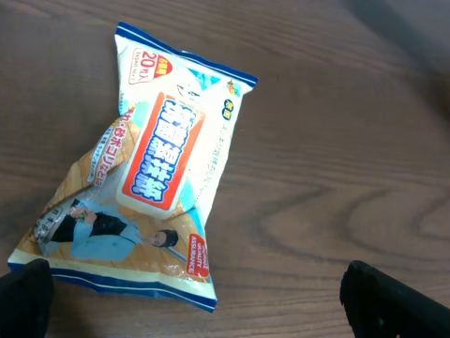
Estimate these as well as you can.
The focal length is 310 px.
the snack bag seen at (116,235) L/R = left
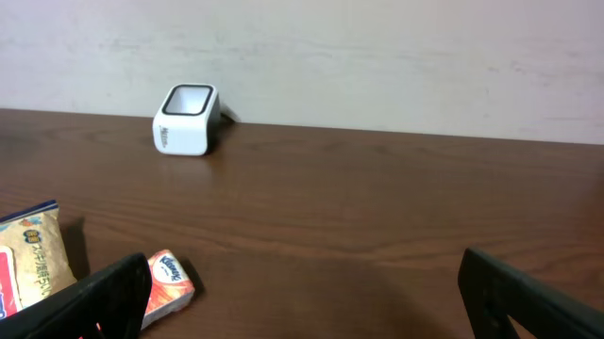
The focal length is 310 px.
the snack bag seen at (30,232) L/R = left
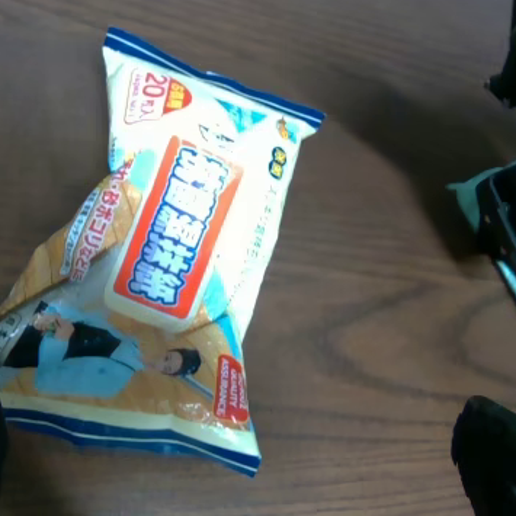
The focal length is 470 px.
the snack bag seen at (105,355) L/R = left
